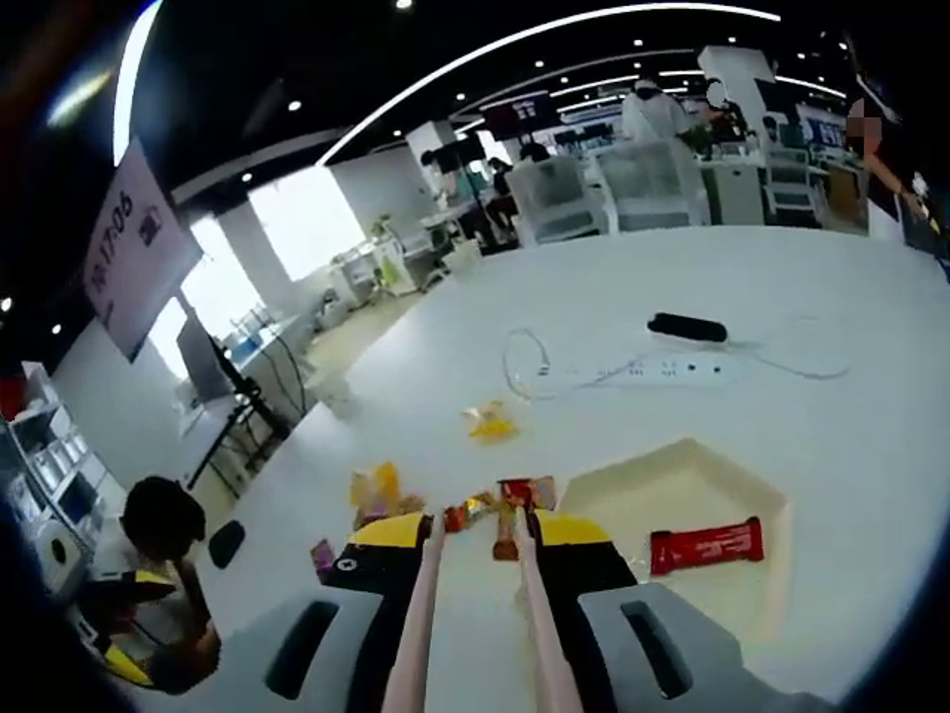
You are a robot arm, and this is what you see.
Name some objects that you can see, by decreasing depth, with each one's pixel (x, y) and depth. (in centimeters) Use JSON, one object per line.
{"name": "black monitor", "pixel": [595, 131], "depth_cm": 444.1}
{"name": "black monitor", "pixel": [453, 156], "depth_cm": 320.2}
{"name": "black monitor", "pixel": [521, 116], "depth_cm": 196.3}
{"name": "white office chair", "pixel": [552, 199], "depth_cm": 162.6}
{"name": "white office chair", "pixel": [653, 184], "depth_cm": 115.6}
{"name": "white power strip", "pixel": [685, 369], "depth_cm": 32.3}
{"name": "red snack bar", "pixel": [454, 519], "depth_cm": 28.7}
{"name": "red snack bar", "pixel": [515, 492], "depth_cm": 28.2}

